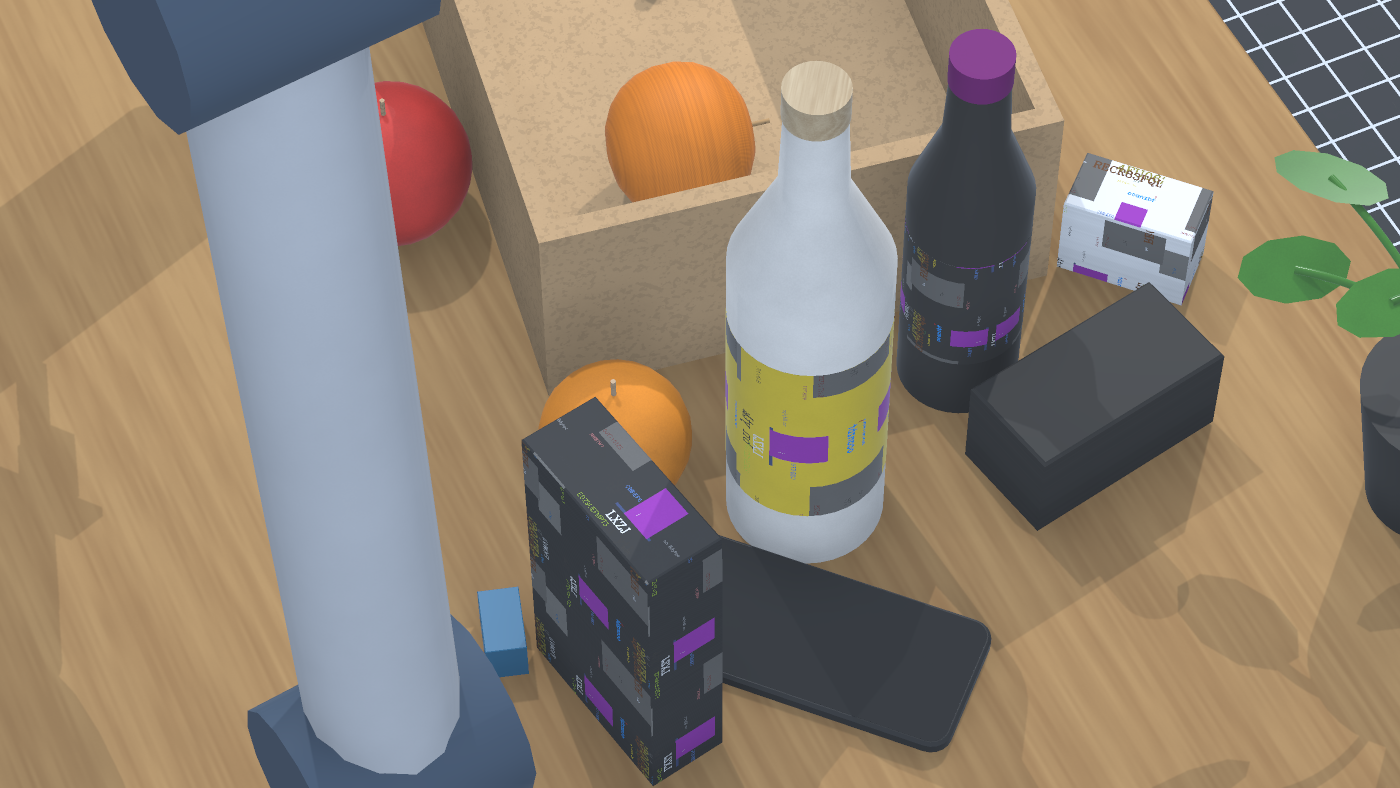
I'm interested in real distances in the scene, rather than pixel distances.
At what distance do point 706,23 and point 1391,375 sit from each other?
439 millimetres

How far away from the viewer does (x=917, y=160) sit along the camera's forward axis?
5.744ft

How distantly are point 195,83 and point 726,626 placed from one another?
614 mm

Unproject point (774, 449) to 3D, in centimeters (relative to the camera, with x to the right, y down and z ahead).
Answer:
(3.4, 2.5, 172.5)

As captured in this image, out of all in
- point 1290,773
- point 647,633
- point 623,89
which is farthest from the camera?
point 623,89

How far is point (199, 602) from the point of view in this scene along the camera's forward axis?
5.851 feet

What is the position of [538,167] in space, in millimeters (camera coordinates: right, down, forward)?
(-83, -116, 1936)

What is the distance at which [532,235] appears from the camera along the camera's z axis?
1772 mm

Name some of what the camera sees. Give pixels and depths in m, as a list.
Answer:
- box [625, 589]: 1.614 m
- phone [846, 648]: 1.756 m

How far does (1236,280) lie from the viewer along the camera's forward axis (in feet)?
6.214

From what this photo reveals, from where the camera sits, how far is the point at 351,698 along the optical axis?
1539mm

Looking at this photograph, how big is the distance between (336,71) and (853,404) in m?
0.489

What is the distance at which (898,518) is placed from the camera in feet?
5.937

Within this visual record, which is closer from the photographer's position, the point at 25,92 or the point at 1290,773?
the point at 1290,773

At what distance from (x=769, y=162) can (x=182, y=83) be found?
75.0cm

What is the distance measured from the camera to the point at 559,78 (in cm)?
197.2

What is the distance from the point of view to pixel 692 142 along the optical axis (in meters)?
1.855

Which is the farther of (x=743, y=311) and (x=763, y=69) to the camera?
(x=763, y=69)
